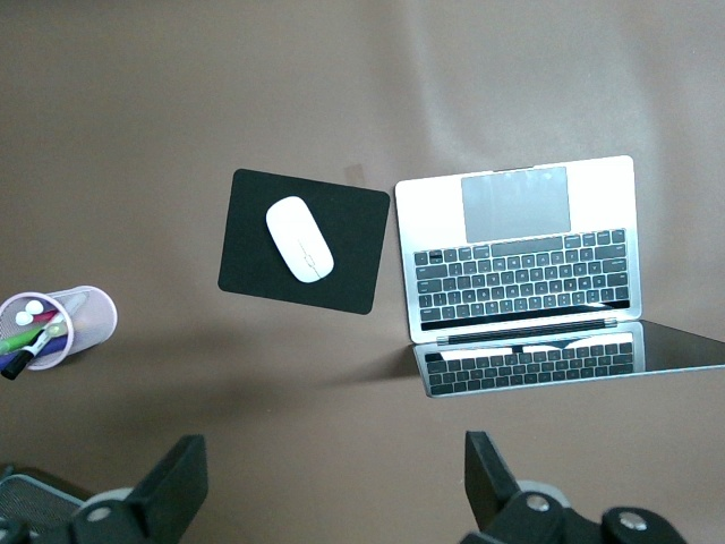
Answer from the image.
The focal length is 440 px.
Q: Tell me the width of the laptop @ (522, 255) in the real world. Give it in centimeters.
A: ~30.1 cm
